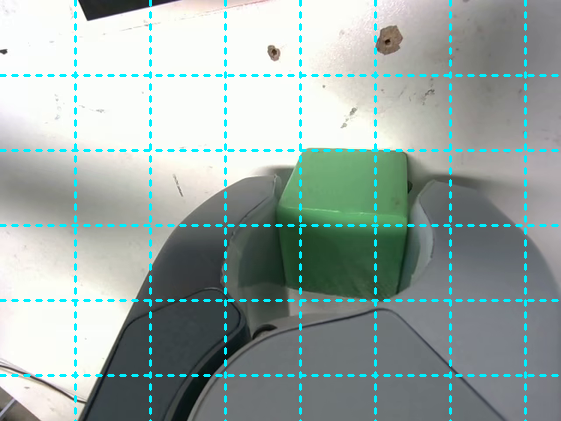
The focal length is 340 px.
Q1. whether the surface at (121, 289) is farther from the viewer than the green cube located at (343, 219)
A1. yes

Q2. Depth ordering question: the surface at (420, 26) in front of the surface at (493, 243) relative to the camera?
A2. no

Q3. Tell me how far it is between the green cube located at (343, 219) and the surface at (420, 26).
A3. Roughly 63 millimeters.

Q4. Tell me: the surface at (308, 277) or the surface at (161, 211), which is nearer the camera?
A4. Looks like the surface at (308, 277).

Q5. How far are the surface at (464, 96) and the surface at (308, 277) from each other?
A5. About 79 millimeters, straight-line.

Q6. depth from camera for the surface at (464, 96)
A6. It's about 111 millimeters away.

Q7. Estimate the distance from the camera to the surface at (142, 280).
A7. The camera is 232 millimeters from the surface at (142, 280).

